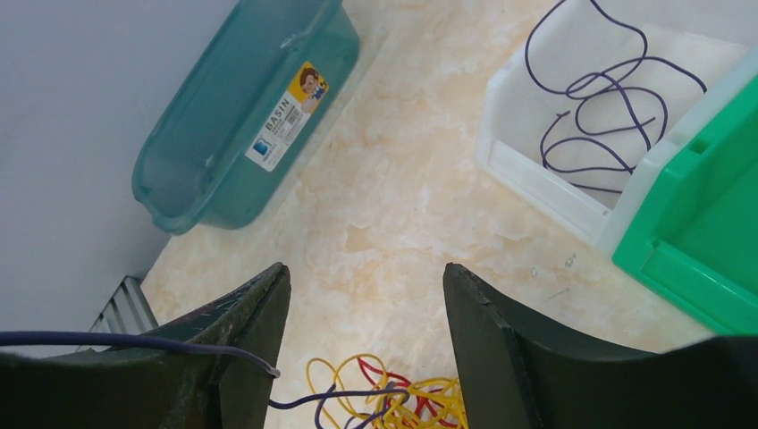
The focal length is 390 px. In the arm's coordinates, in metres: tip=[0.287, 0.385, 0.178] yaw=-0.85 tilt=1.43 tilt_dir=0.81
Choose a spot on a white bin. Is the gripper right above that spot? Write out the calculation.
White bin: pixel (701, 31)
Where the gripper would land: (497, 348)
Gap right in the picture ≈ 0.181 m
Gap up in the picture ≈ 0.189 m
Picture right, in the arm's axes = (cos(yaw), sin(yaw)) = (cos(-0.85), sin(-0.85)) = (0.660, -0.751)
Picture up, in the arm's axes = (-sin(yaw), cos(yaw)) = (0.751, 0.660)
Move = gap right · picture right + gap up · picture up = 0.181 · (0.660, -0.751) + 0.189 · (0.751, 0.660) = (0.261, -0.011) m
Target = tip + move = (0.287, 0.385) + (0.261, -0.011) = (0.548, 0.374) m
Distance to move = √(0.261² + (-0.011)²) = 0.261 m
Lined up (within 0.02 m)? 0.261 ≥ 0.02, so no
